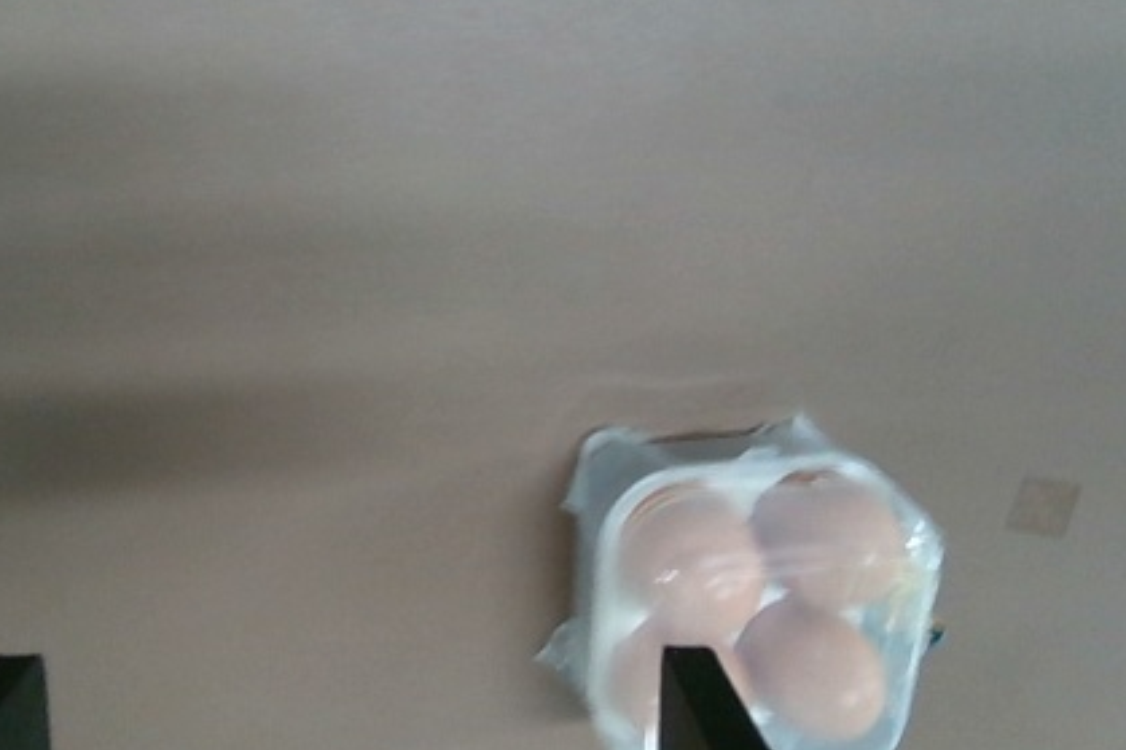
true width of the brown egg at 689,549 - 1.8 inches
